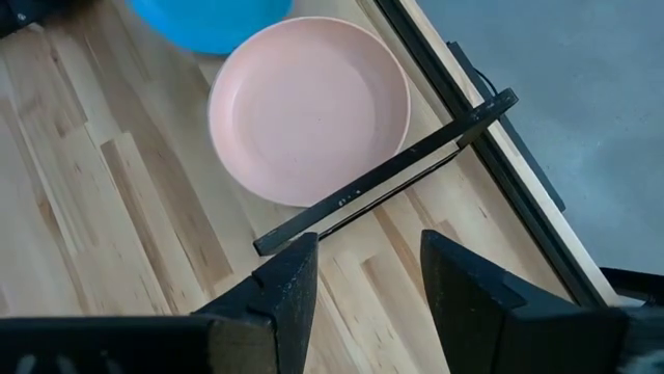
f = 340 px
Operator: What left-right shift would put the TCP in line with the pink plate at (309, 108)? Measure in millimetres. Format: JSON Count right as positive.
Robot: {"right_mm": -40}
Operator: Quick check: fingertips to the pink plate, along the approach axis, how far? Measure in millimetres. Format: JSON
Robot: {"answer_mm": 260}
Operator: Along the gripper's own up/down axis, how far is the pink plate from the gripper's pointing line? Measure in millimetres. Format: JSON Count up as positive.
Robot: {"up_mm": 10}
